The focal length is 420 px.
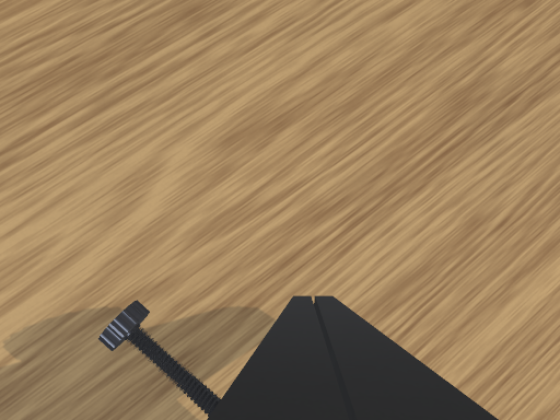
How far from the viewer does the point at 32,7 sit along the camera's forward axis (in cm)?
11.7

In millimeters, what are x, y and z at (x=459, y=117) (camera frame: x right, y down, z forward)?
(55, -28, 129)

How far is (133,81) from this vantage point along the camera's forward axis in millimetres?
117

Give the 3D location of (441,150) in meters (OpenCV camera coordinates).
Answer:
(0.048, -0.018, 0.127)

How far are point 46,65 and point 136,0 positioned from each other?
3.1 cm

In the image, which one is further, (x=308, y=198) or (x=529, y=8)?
(x=529, y=8)

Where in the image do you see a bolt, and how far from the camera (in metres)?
(132,333), 0.098 metres

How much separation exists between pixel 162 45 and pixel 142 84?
1.3 cm

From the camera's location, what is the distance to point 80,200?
110 mm

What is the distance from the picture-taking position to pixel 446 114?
129mm

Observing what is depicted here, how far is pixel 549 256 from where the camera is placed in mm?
125

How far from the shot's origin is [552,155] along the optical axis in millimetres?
132

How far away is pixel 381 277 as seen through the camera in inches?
4.61

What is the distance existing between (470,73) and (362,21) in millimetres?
38

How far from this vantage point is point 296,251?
115mm

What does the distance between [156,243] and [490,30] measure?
124 mm

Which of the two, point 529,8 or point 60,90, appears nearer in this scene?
point 60,90
